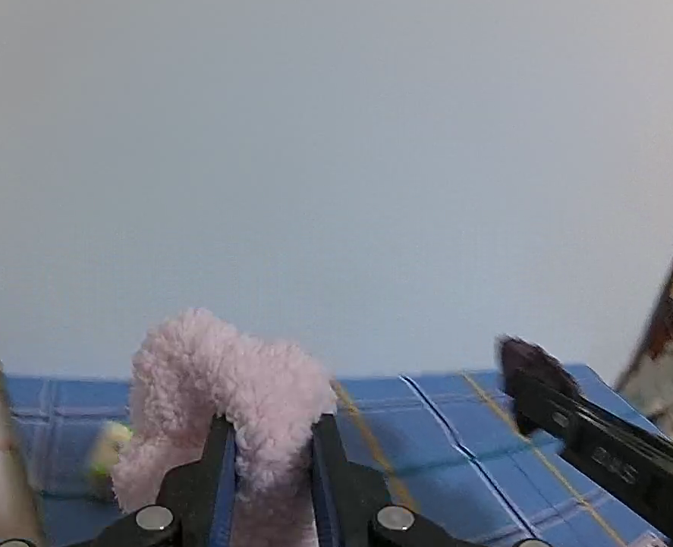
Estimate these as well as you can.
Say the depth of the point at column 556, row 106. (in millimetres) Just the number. 384
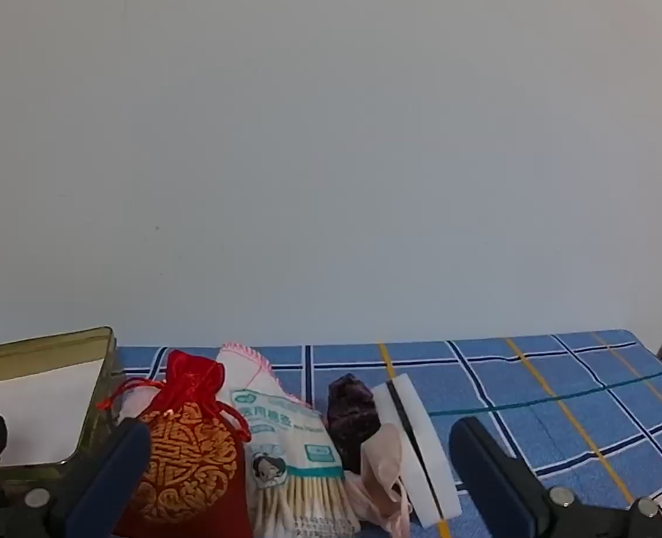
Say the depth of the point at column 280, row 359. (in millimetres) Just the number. 335
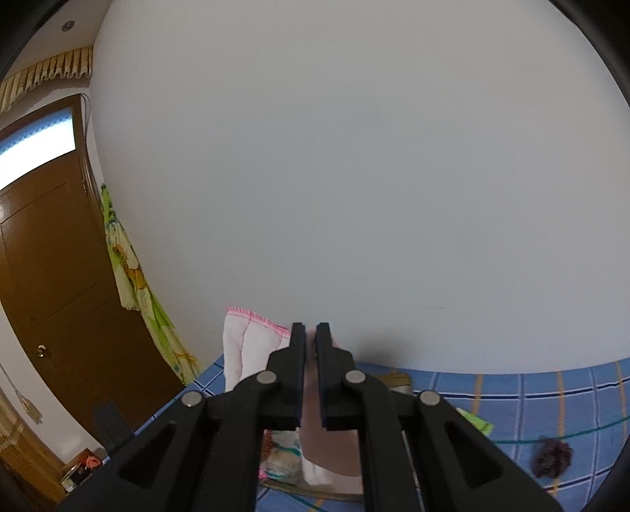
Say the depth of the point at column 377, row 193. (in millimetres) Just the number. 271
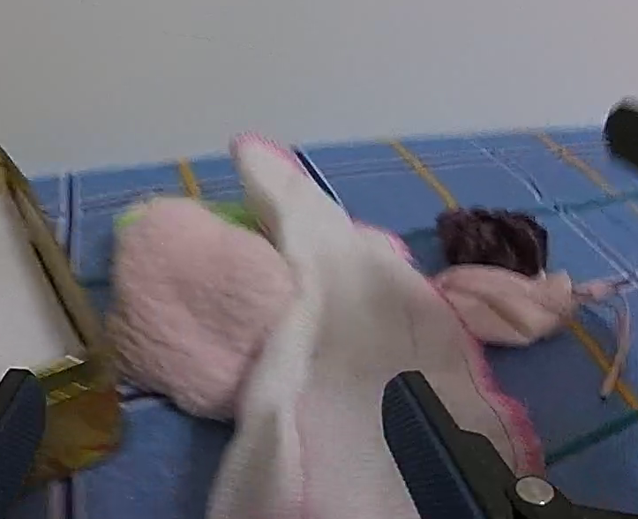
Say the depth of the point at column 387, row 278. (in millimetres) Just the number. 203
